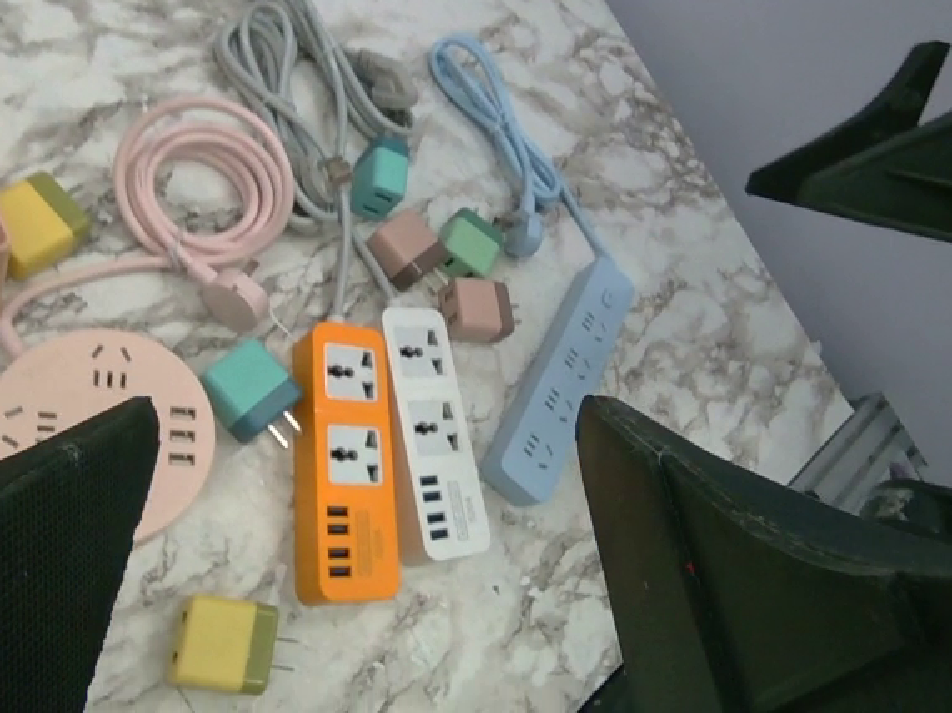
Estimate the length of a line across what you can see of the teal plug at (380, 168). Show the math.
Real size ≈ 5.8 cm
Edges: (374, 220), (385, 138)
Size in pixels = √((385 - 374)² + (220 - 138)²) = 83 px
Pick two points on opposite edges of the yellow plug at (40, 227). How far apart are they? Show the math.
Real size ≈ 4.5 cm
Edges: (19, 181), (56, 261)
Size in pixels = √((56 - 19)² + (261 - 181)²) = 88 px
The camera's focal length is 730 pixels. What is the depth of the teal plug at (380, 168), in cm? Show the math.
Depth = focal length · real size / size in pixels = 730 · 5.8 / 83 = 51.0 cm
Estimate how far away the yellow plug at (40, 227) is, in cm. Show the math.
Depth = focal length · real size / size in pixels = 730 · 4.5 / 88 = 37.3 cm
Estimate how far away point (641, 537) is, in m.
0.11
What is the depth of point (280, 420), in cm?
42.7
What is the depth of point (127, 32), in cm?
47.8
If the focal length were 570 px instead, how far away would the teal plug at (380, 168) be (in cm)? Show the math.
Depth = focal length · real size / size in pixels = 570 · 5.8 / 83 = 39.8 cm
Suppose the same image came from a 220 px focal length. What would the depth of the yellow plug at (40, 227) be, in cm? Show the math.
Depth = focal length · real size / size in pixels = 220 · 4.5 / 88 = 11.2 cm
